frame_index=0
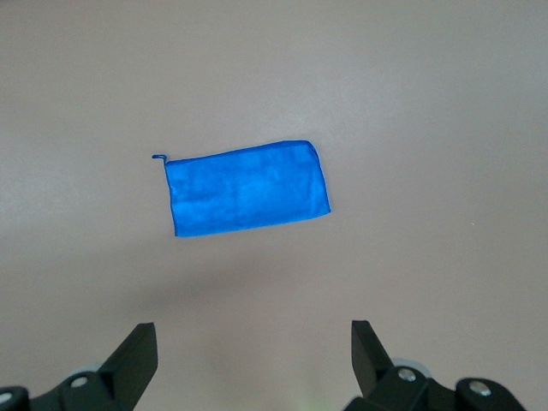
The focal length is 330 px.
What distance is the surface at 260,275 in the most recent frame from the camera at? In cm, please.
64.9 centimeters

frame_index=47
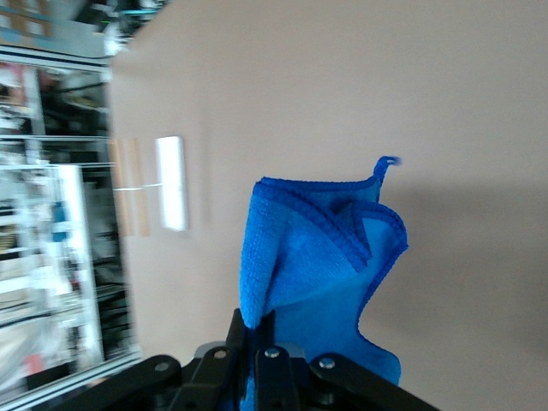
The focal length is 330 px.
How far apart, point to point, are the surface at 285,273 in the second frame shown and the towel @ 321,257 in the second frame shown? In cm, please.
1.8 centimeters

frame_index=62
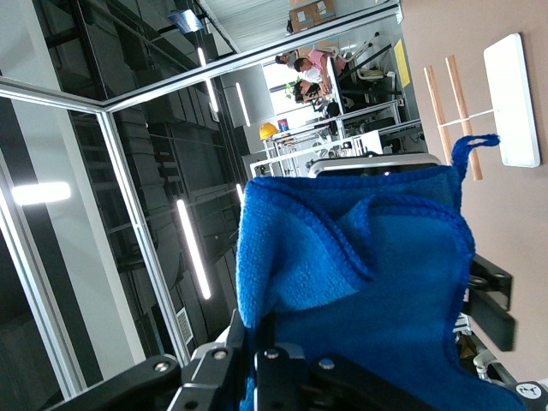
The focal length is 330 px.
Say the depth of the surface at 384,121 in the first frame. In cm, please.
61.9 centimeters

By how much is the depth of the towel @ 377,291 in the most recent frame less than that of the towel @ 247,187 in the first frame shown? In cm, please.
47.3 centimeters

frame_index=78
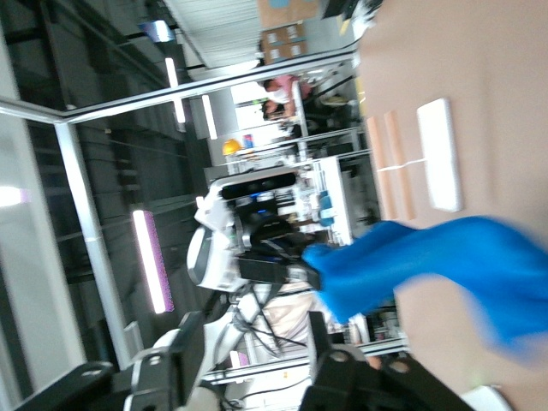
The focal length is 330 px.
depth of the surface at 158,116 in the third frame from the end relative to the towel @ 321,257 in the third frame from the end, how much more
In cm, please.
74.2 centimeters

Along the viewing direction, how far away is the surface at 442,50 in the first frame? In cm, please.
60.6 centimeters

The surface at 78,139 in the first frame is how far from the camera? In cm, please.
61.9 centimeters

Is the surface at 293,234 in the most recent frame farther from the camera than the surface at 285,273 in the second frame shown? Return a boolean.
true

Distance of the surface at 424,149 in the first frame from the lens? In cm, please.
62.5 centimeters

